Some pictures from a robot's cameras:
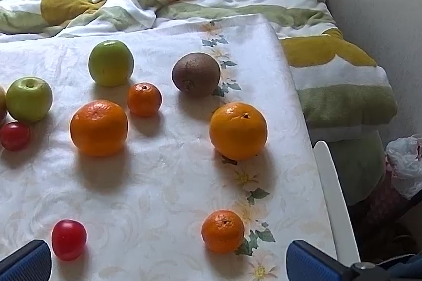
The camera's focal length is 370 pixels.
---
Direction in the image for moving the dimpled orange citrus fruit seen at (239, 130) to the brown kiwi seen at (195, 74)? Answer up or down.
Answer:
up
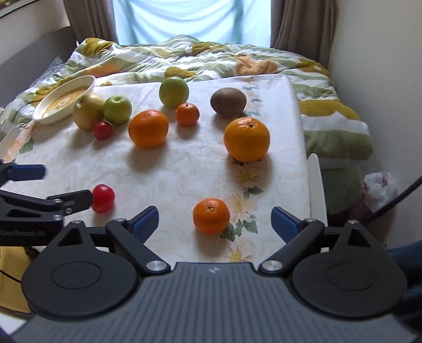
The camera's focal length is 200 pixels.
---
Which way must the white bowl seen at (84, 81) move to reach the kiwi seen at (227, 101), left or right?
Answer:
right
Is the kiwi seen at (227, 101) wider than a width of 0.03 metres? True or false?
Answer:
True
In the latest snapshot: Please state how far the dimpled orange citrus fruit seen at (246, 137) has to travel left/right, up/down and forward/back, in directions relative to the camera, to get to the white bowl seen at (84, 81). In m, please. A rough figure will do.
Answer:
left 0.39; up 0.19; forward 0.20
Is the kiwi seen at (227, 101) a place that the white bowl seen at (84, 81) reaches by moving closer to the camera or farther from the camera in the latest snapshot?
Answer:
closer
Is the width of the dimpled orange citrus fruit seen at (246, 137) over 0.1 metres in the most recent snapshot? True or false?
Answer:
False
